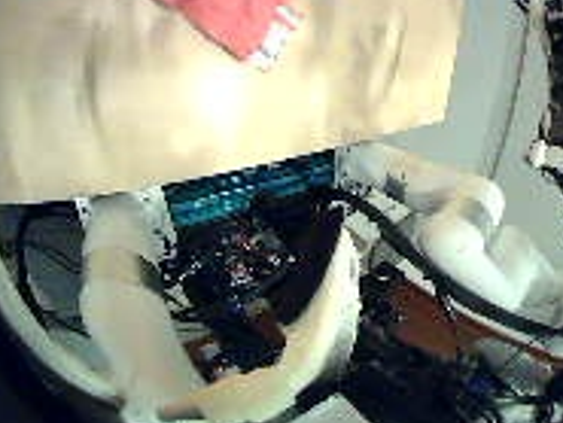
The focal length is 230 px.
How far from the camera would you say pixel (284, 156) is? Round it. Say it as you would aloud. Thirty-six centimetres.
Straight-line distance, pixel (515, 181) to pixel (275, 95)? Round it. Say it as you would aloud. One hundred seventeen centimetres.
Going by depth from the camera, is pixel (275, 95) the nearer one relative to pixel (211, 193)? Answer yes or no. Yes.
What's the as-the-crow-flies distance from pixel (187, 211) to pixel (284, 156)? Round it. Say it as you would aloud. Eighteen centimetres.
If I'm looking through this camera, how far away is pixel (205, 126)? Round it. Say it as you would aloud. Twenty-eight centimetres.
